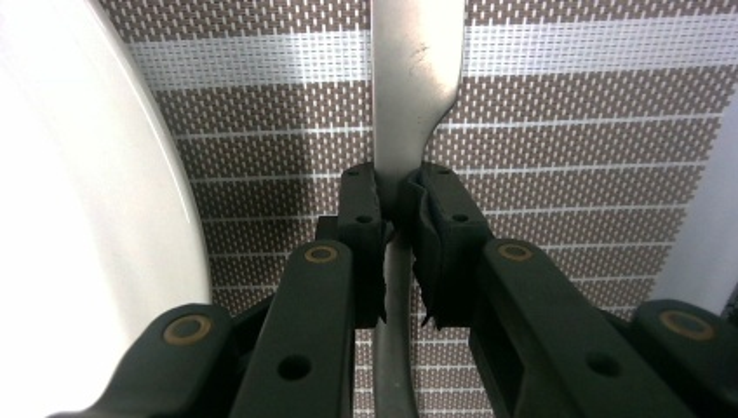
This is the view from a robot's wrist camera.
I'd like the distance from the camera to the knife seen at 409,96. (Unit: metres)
0.087 m
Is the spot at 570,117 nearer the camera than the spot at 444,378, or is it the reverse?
The spot at 570,117
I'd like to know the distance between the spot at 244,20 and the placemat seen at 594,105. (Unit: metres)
0.088 m
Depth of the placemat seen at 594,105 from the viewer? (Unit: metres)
0.095 m
